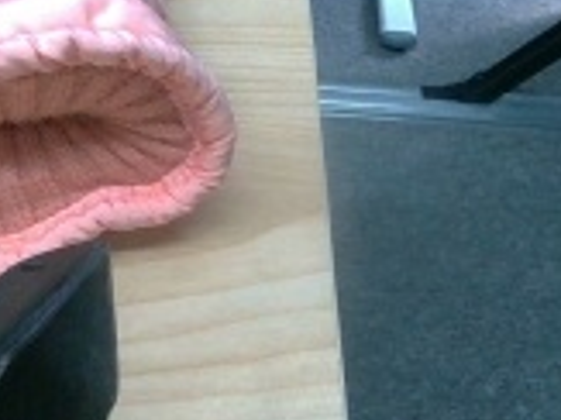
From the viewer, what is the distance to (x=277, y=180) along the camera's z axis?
7.35 inches

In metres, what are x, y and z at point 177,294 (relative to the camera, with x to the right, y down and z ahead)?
(-0.021, 0.018, 0.158)

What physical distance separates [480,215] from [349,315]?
0.283 metres

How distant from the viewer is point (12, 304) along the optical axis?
0.080m

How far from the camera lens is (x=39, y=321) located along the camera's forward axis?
7.7cm

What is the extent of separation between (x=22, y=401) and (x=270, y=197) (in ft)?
0.372

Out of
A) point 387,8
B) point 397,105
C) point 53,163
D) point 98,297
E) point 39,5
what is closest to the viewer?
point 98,297

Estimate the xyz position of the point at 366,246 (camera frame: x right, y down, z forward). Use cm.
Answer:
(11.9, 5.0, 102.3)

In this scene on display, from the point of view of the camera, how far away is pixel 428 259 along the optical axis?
1.011 m

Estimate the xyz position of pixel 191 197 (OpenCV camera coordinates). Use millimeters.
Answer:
(-18, -2, 155)

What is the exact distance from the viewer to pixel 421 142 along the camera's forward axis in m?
1.201

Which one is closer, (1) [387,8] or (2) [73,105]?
(2) [73,105]

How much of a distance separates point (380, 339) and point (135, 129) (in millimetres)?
794

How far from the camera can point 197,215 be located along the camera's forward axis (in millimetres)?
176

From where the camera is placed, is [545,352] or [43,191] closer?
[43,191]

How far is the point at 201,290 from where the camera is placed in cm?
15.9

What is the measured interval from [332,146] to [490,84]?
0.975 ft

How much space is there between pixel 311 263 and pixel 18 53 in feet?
0.243

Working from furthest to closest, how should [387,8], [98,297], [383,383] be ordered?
[387,8]
[383,383]
[98,297]

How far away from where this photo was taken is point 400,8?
1.458m

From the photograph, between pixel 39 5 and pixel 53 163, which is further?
pixel 53 163

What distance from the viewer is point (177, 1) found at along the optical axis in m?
0.252

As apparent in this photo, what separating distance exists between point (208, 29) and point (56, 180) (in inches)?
4.00
